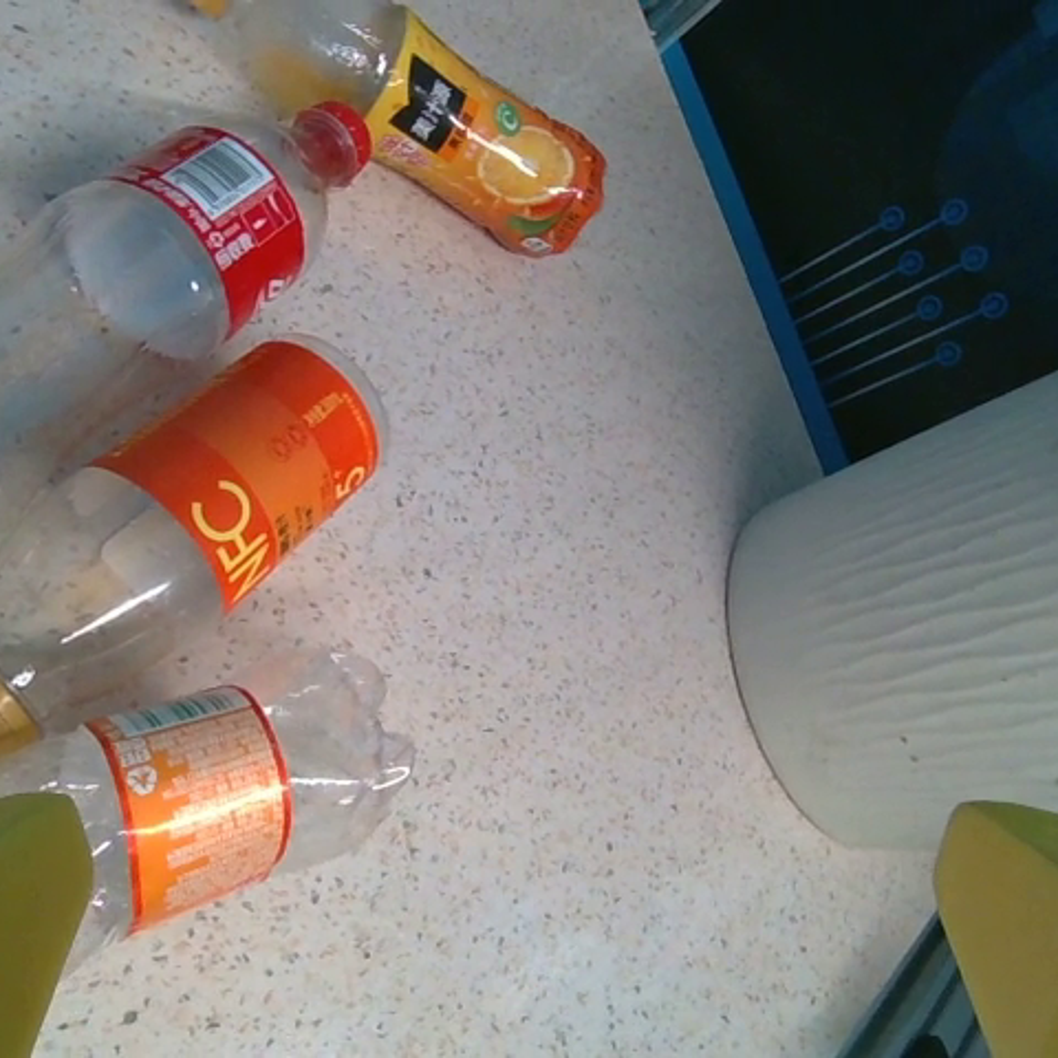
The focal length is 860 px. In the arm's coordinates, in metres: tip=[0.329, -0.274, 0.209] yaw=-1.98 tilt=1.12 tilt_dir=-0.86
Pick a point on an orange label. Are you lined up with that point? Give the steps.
Orange label: pixel (201, 805)
Spot straight below the gripper: (15, 903)
Offset right in the image ≈ 0.022 m
Offset up in the image ≈ 0.022 m
Image right, in the arm's axes = (cos(yaw), sin(yaw)) = (cos(-1.98), sin(-1.98)) = (-0.398, -0.917)
Image up, in the arm's axes = (-sin(yaw), cos(yaw)) = (0.917, -0.398)
Move = offset right · image right + offset up · image up = 0.022 · (-0.398, -0.917) + 0.022 · (0.917, -0.398) = (0.011, -0.029) m
Goal = tip + move = (0.329, -0.274) + (0.011, -0.029) = (0.340, -0.303) m
Length of the move = √(0.011² + (-0.029)²) = 0.031 m
Lined up (within 0.02 m)? 0.031 ≥ 0.02, so no
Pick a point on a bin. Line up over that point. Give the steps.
Bin: pixel (984, 640)
Spot straight below the gripper: (15, 903)
Offset right in the image ≈ 0.329 m
Offset up in the image ≈ 0.116 m
Image right, in the arm's axes = (cos(yaw), sin(yaw)) = (cos(-1.98), sin(-1.98)) = (-0.398, -0.917)
Image up, in the arm's axes = (-sin(yaw), cos(yaw)) = (0.917, -0.398)
Move = offset right · image right + offset up · image up = 0.329 · (-0.398, -0.917) + 0.116 · (0.917, -0.398) = (-0.025, -0.348) m
Goal = tip + move = (0.329, -0.274) + (-0.025, -0.348) = (0.304, -0.622) m
Length of the move = √((-0.025)² + (-0.348)²) = 0.349 m
Lined up already (within 0.02 m)? 0.349 ≥ 0.02, so no
